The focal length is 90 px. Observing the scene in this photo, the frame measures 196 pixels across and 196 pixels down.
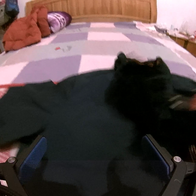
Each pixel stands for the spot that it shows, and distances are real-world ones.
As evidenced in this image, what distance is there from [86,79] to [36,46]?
1.670 ft

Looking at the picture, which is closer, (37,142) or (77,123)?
(37,142)

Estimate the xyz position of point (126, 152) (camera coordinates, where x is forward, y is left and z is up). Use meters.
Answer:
(0.139, -0.050, -0.090)

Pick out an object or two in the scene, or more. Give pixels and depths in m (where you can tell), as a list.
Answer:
- orange-red jacket [22, 33]
- large dark navy padded jacket [89, 120]: 0.178 m

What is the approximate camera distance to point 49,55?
14.72 inches

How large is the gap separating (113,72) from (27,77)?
0.298 meters

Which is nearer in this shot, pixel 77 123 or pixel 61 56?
pixel 77 123

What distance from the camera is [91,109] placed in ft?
0.643

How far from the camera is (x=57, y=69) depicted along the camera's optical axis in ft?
0.979

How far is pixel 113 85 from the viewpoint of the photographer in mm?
227

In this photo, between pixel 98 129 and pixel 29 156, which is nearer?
pixel 29 156

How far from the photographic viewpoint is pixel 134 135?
0.158 m

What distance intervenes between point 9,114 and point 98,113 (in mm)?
199

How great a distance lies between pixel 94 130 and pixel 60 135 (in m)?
0.061

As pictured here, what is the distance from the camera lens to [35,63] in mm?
333

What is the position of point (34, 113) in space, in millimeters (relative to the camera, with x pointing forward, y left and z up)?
(161, 127, -31)

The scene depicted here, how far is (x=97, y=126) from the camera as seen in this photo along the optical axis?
0.561ft

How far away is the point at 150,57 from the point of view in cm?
36.5
